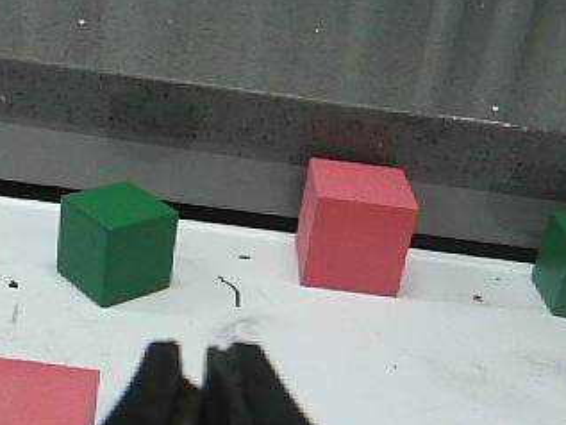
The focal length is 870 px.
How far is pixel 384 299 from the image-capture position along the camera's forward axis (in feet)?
1.746

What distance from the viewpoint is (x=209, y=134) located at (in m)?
0.566

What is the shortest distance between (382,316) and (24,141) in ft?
0.843

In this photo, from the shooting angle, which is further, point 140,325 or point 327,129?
point 327,129

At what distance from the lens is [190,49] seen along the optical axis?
2.030ft

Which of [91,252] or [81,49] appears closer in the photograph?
[91,252]

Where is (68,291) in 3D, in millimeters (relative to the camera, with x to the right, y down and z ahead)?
(-120, 44, 482)

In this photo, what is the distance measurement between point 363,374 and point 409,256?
0.485 ft

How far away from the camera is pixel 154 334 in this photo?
458 millimetres

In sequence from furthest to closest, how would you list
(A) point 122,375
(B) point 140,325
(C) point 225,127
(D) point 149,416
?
(C) point 225,127
(B) point 140,325
(A) point 122,375
(D) point 149,416

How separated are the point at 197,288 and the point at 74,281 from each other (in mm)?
71

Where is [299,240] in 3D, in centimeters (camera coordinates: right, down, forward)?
(1.0, 1.7, 55.4)

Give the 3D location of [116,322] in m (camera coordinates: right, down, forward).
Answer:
(-0.089, 0.059, 0.464)

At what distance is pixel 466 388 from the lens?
18.17 inches

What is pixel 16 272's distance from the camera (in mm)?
490

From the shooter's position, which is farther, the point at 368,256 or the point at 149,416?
the point at 368,256

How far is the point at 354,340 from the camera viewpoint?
48.6 centimetres

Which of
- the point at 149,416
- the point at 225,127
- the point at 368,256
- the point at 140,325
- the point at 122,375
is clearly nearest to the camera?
the point at 149,416

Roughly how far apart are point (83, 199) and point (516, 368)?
25.3 cm

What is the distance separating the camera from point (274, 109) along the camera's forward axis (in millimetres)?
558

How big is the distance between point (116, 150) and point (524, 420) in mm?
296

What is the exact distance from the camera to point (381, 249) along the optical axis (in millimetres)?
519

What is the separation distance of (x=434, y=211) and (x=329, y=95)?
0.346 ft
